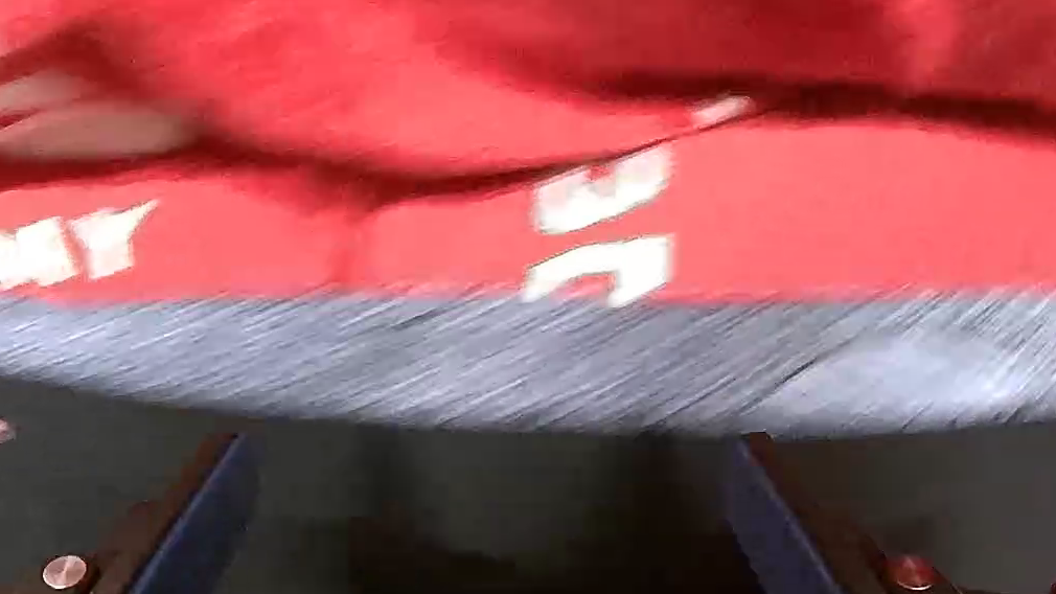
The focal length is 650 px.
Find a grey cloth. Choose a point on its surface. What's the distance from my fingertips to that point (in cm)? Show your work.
Where the fingertips would meet: at (486, 425), depth ~ 13.1 cm
Grey cloth: at (1018, 350), depth ~ 12.8 cm
Ahead = object depth - fingertip depth = 12.8 - 13.1 = -0.3 cm
Right of the fingertips ~ 14.2 cm
Down from the fingertips ~ -1.0 cm
Straight-line distance = sqrt(ahead**2 + right**2 + down**2) = sqrt((-0.3)**2 + 14.2**2 + (-1.0)**2) = 14.2 cm
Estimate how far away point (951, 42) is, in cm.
11.9
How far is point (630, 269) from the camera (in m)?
0.17
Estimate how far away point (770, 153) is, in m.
0.17
